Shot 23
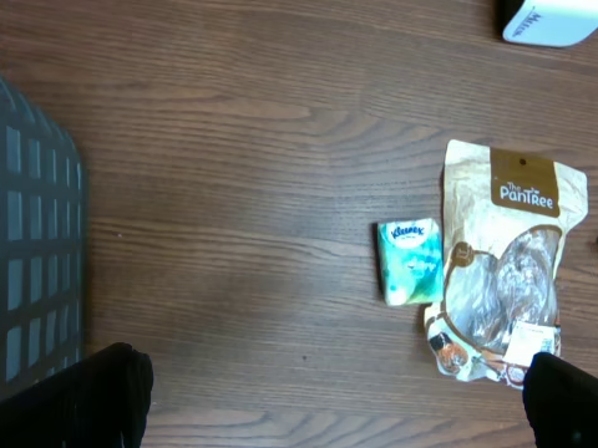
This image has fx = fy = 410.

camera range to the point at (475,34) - 396 millimeters
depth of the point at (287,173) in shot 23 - 381 millimeters
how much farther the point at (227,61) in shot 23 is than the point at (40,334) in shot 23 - 115 millimeters
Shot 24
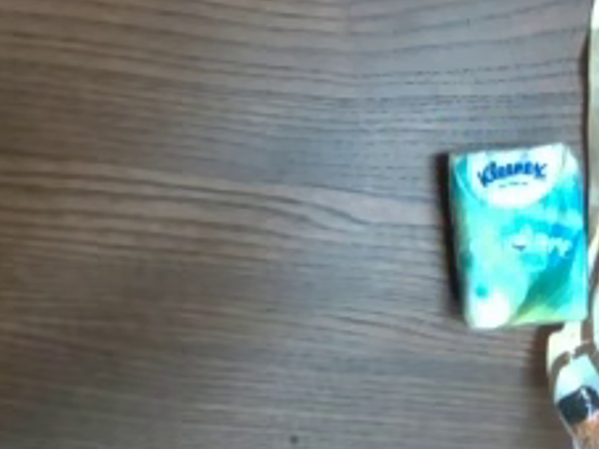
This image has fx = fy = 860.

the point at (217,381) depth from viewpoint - 382 millimeters
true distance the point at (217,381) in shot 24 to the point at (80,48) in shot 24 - 155 millimeters
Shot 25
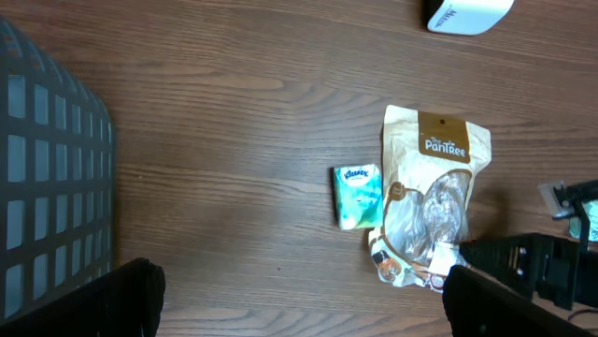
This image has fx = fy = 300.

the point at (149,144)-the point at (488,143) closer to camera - the point at (149,144)
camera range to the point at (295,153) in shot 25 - 382 millimeters
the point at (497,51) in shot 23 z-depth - 397 millimeters
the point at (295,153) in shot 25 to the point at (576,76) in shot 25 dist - 435 millimeters
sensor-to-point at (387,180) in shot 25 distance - 394 millimeters
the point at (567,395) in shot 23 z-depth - 75 millimeters
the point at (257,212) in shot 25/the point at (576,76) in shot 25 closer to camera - the point at (257,212) in shot 25
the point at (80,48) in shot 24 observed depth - 370 millimeters
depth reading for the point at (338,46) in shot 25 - 393 millimeters
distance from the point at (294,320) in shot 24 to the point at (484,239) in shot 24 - 91 millimeters
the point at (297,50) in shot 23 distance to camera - 385 millimeters
